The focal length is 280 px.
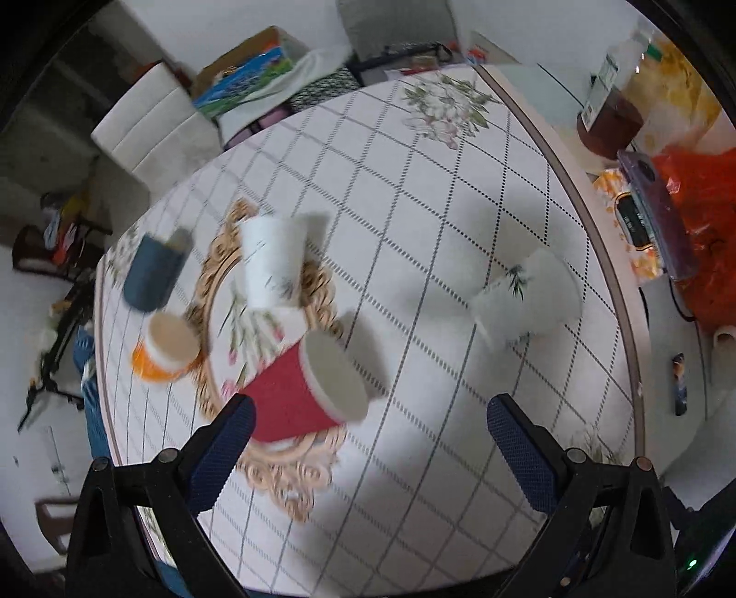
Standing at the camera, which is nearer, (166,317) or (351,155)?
(166,317)

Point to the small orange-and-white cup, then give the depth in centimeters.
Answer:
(166, 349), 25.3 centimeters

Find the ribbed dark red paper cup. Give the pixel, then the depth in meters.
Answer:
(301, 391), 0.193 meters

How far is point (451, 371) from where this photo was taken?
0.830 feet

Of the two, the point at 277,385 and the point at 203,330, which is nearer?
the point at 277,385

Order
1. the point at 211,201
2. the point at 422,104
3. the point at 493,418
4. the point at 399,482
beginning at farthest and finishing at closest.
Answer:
the point at 211,201
the point at 422,104
the point at 399,482
the point at 493,418

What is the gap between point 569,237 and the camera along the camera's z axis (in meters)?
0.248

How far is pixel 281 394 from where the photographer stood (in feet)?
0.660

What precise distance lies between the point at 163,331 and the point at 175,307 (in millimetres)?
84

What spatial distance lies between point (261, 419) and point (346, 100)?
1.411 feet

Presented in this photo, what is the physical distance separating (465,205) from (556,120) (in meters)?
0.238

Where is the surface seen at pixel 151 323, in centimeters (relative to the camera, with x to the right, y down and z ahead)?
(-24.9, 1.2, 25.1)

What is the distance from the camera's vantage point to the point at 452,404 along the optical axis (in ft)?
0.812

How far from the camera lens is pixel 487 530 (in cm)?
21.4

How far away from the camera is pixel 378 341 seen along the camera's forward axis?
271mm

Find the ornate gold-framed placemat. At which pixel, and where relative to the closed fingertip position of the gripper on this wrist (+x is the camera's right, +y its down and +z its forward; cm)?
(285, 468), offset (-9.2, 13.8, 13.6)

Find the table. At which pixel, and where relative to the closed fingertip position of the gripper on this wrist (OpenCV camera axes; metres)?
[460, 257], offset (0.090, -0.090, 0.138)

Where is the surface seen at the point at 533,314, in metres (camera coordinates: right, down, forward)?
(0.127, 0.002, 0.193)

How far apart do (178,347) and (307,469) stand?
0.201 meters

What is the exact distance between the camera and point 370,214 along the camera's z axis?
0.294 meters

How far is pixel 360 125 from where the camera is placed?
321 millimetres
